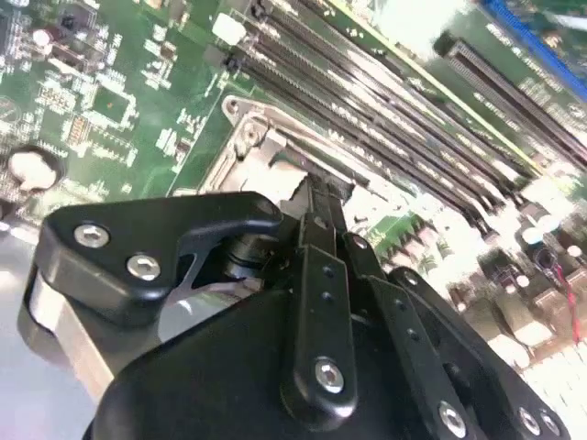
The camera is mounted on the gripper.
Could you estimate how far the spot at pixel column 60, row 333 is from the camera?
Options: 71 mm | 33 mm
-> 71 mm
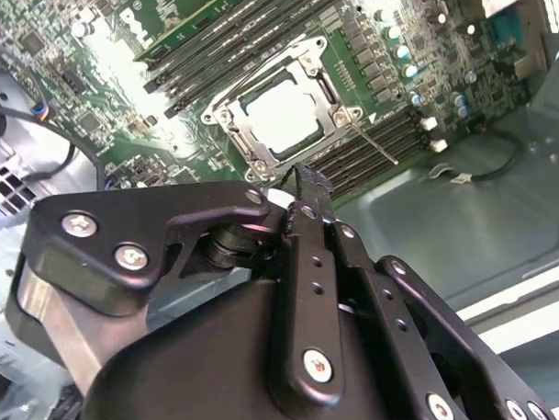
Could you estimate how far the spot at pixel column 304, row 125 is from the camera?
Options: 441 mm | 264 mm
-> 264 mm
